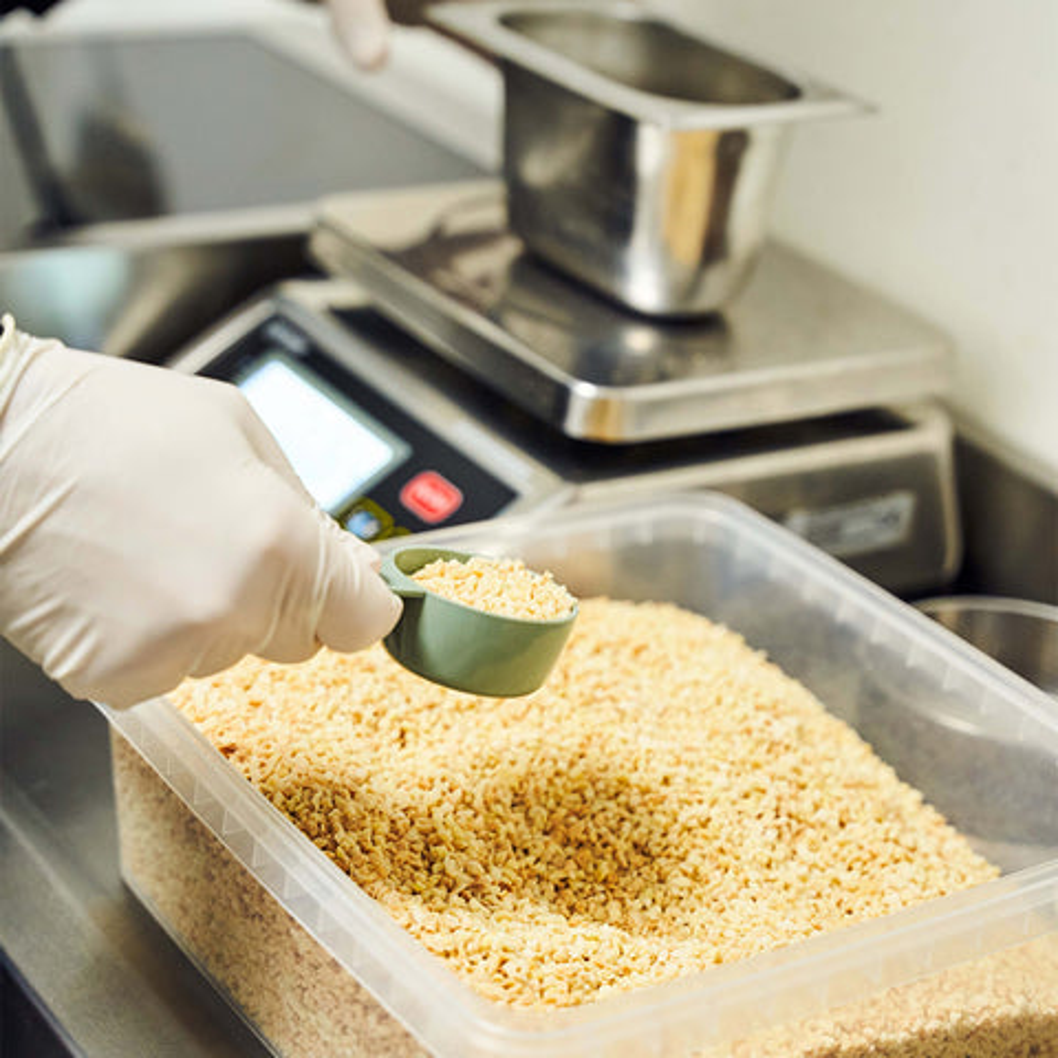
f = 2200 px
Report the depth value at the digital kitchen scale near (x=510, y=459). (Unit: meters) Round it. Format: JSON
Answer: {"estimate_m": 0.77}
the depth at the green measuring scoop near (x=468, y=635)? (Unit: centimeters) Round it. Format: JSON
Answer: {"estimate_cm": 62}
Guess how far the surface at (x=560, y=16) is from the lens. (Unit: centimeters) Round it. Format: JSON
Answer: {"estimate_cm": 84}
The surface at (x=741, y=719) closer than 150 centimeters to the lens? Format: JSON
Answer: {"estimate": true}
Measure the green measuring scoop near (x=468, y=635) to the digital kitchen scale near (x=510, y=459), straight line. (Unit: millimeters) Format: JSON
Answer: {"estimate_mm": 163}
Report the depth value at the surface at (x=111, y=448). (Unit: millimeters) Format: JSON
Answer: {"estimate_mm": 593}
